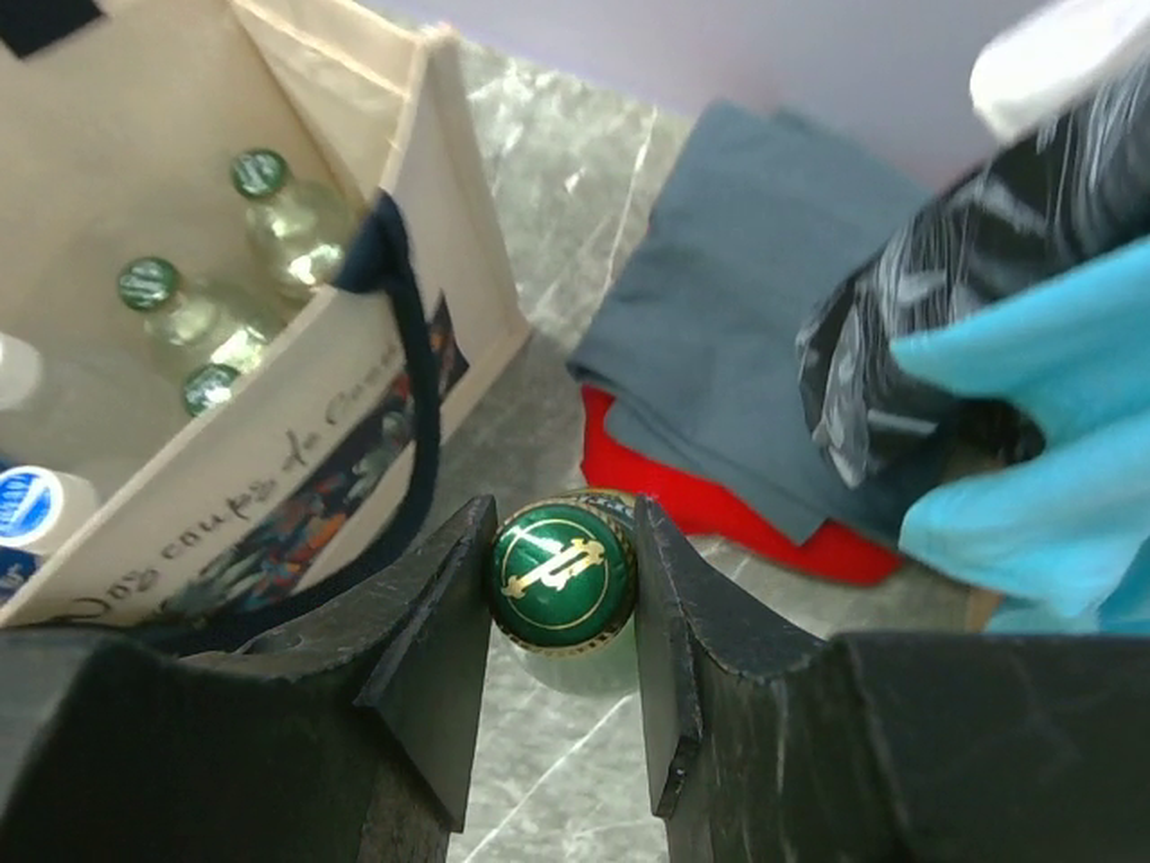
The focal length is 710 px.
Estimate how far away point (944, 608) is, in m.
0.45
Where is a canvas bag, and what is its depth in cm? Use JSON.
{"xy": [130, 112], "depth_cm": 31.6}
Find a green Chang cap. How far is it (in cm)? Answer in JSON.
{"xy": [261, 171], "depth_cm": 33.7}
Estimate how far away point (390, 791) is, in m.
0.08
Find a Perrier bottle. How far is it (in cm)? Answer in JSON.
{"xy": [300, 223], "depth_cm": 36.0}
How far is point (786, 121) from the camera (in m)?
0.49
